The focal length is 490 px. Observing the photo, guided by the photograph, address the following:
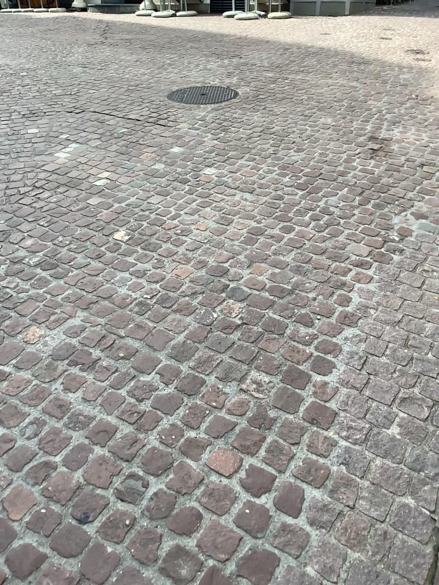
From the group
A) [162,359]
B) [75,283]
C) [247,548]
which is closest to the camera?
[247,548]

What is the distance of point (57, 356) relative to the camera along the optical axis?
6.33ft

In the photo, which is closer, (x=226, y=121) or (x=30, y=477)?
(x=30, y=477)

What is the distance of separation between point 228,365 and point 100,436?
534mm

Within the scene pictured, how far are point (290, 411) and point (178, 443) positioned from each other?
40 cm

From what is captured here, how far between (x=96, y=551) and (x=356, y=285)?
5.09 ft

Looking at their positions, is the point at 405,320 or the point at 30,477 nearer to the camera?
the point at 30,477

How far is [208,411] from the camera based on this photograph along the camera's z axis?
1687mm

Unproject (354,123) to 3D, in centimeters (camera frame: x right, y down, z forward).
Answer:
(115, -138, 413)

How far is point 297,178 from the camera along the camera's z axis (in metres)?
3.25

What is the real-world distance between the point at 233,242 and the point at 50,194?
1.35 meters

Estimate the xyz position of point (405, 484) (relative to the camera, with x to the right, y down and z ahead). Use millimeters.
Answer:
(558, 595, 1457)

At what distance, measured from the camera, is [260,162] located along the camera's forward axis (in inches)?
138

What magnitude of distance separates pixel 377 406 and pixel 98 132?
340cm

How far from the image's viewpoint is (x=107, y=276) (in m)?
2.38

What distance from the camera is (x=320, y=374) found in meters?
1.82

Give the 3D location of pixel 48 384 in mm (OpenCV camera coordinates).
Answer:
(-635, 364, 1811)

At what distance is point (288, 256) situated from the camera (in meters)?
2.49

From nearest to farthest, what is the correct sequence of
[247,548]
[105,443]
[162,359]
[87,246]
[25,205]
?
1. [247,548]
2. [105,443]
3. [162,359]
4. [87,246]
5. [25,205]

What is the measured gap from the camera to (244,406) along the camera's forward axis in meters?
1.70

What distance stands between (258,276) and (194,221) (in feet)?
2.12

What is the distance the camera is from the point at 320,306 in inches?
84.9

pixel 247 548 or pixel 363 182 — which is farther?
pixel 363 182
